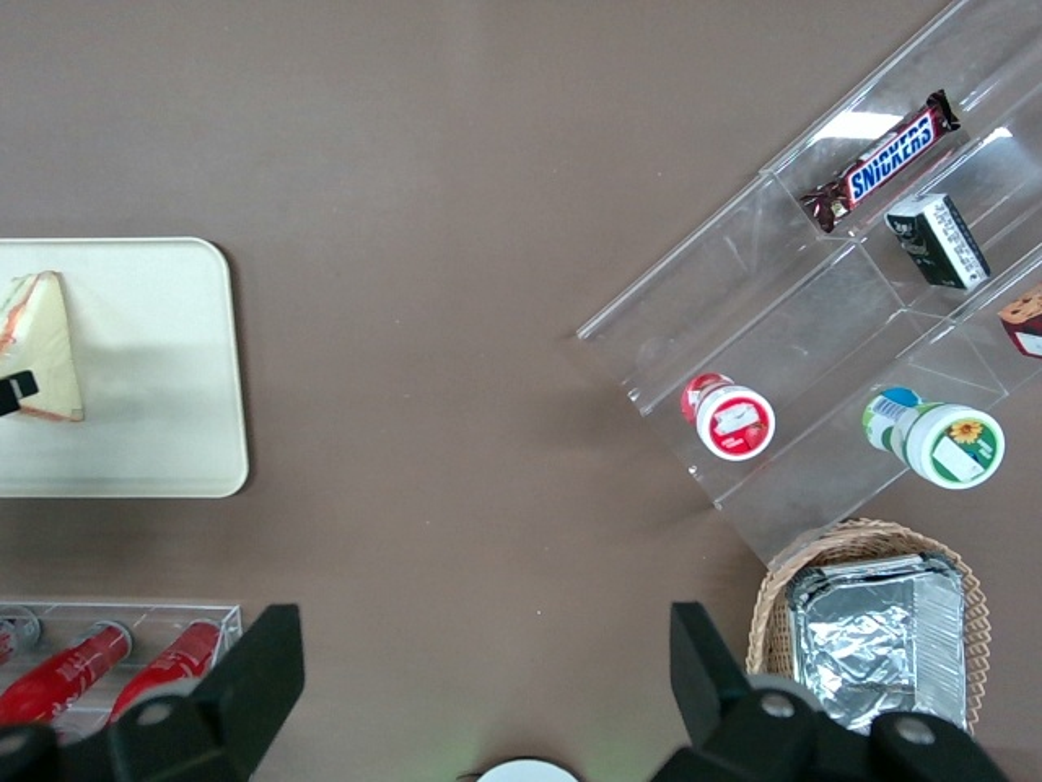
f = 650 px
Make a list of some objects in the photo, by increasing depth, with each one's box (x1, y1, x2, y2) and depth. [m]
1. red and white container: [681, 373, 777, 461]; 0.425 m
2. clear plastic organizer: [578, 0, 1042, 564]; 0.591 m
3. white tray: [0, 238, 247, 497]; 0.607 m
4. wicker basket: [746, 518, 990, 731]; 0.611 m

